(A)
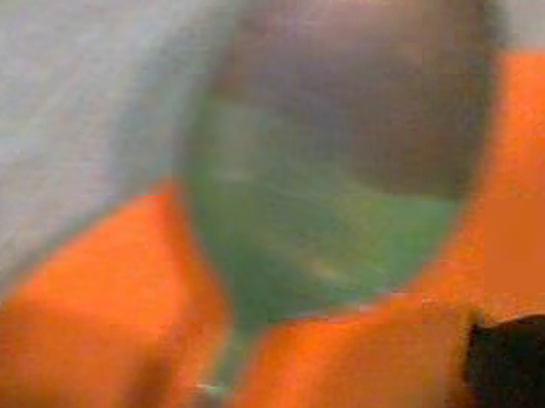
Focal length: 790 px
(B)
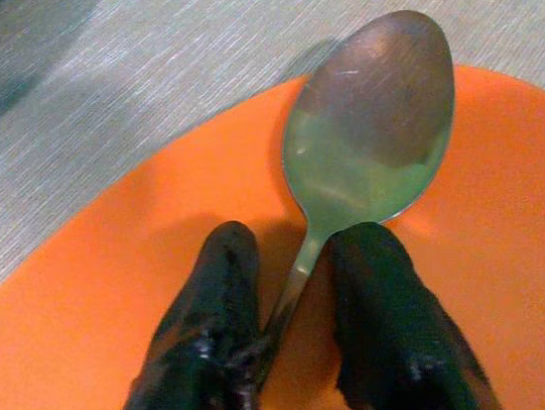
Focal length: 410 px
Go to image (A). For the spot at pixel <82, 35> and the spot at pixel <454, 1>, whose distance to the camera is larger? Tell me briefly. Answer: The spot at pixel <82, 35>.
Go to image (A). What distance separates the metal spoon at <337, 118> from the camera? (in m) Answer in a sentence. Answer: I'd estimate 0.114 metres.
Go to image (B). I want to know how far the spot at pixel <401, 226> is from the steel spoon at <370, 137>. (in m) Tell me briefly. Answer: Somewhere around 0.025 metres.
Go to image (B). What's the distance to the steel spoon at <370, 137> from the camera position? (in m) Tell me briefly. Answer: Estimated at 0.107 metres.
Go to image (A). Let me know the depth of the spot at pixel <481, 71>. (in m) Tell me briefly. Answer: Close to 0.120 metres.
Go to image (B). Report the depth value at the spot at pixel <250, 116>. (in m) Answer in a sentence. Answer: Its depth is about 0.117 metres.
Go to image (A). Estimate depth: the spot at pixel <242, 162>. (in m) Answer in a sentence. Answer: I'd estimate 0.110 metres.
